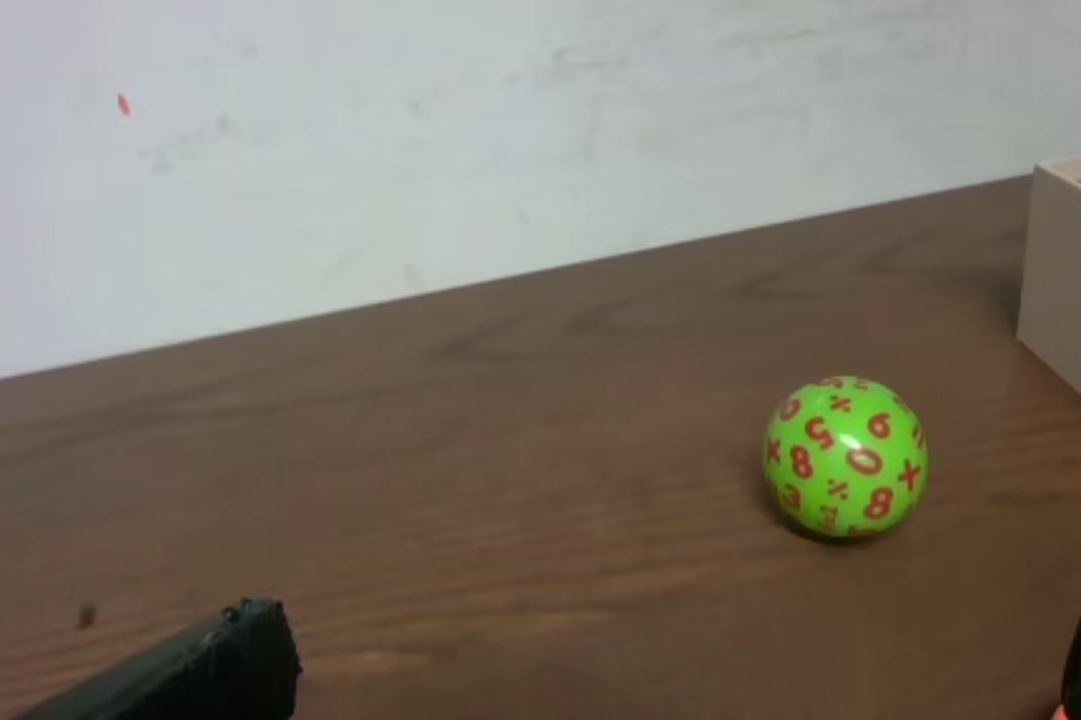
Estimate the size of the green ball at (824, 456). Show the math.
Actual size ≈ 6.3 cm
Opposite edges: (763, 456), (926, 456)
Size in the image = 926 - 763 = 163 px
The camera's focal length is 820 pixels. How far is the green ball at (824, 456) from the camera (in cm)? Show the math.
Distance from the camera = focal length × actual size / size in the image = 820 × 6.3 / 163 = 31.7 cm
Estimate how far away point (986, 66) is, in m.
0.608
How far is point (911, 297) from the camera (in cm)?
51.7
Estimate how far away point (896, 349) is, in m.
0.464
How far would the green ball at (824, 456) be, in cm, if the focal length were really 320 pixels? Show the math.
Distance from the camera = focal length × actual size / size in the image = 320 × 6.3 / 163 = 12.4 cm
